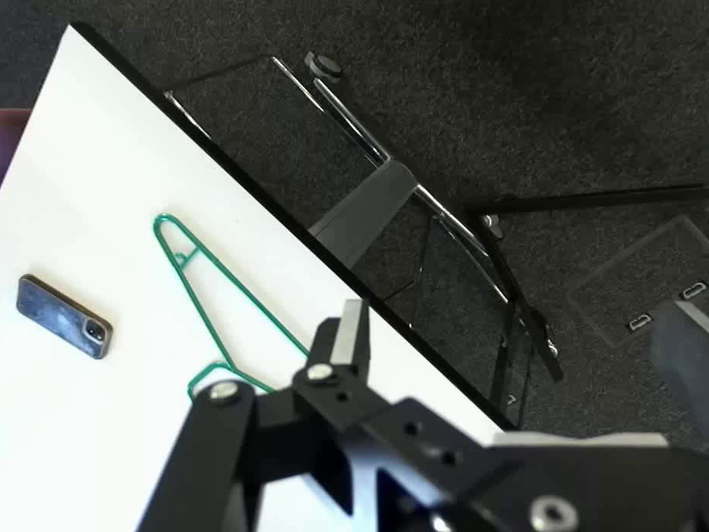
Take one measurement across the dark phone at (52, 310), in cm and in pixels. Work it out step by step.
Real size ≈ 15.5 cm
Edges: (18, 289), (109, 346)
Size in the image = √((109 - 18)² + (346 - 289)²) = 107 px
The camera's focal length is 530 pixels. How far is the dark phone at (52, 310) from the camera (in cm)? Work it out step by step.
Distance = focal length · real size / size in the image = 530 · 15.5 / 107 = 76.8 cm
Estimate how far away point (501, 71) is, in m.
1.182
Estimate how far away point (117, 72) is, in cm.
58.0
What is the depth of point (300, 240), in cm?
61.0
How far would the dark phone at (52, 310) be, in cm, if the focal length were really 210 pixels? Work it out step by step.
Distance = focal length · real size / size in the image = 210 · 15.5 / 107 = 30.4 cm
